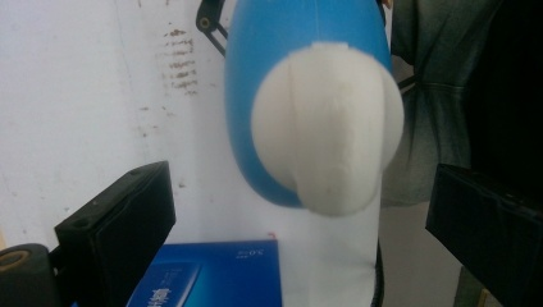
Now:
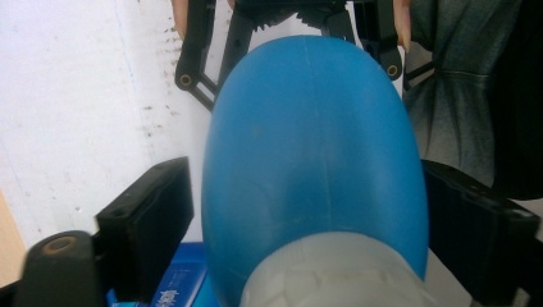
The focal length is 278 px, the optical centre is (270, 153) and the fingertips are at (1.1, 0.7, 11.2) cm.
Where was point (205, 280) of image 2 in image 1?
[197, 279]
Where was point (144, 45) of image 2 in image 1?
[143, 48]
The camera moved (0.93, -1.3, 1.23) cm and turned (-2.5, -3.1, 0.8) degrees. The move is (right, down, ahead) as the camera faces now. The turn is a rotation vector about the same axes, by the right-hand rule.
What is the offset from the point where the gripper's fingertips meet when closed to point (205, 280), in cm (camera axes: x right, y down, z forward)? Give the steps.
Same point in image 1: (197, 279)
Lens distortion: small
Without the rotation = (197, 279) rotated by (2.5, 3.1, -0.8) degrees = (216, 264)
Parallax in y = 264 - 280 = -16 px
Pixels from centre = 264 - 153 = 111 px
Depth = (focal length × move down - pixels from centre × move ahead) / parallax = (278 × (-1.3) - 111 × 1.23) / (-16) = (-361.4 - 136.53) / (-16) = -497.93 / (-16) = 31.1 cm
Right of the camera ≈ -7.3 cm
Down from the camera ≈ 14.4 cm
From the fingertips = (right, down, depth) - fingertips = (-7.3, 14.4, 31.1) - (1.1, 0.7, 11.2) = (-8.4, 13.7, 19.9) cm
If I closed now, would that point be between the fingertips? no
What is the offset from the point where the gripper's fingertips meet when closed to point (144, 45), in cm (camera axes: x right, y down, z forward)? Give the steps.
Same point in image 1: (143, 48)
Lens distortion: small
Without the rotation = (143, 48) rotated by (2.5, 3.1, -0.8) degrees = (157, 38)
Parallax in x = 157 - 144 = 13 px
Pixels from centre = 157 - 270 = -113 px
Depth = (focal length × move right - pixels from centre × move ahead) / parallax = (278 × 0.93 - (-113) × 1.23) / 13 = (258.54 - (-138.99)) / 13 = 397.53 / 13 = 30.6 cm
Right of the camera ≈ -14.0 cm
Down from the camera ≈ -12.0 cm
From the fingertips = (right, down, depth) - fingertips = (-14.0, -12.0, 30.6) - (1.1, 0.7, 11.2) = (-15.1, -12.7, 19.4) cm
If I closed now, would that point be between the fingertips? no
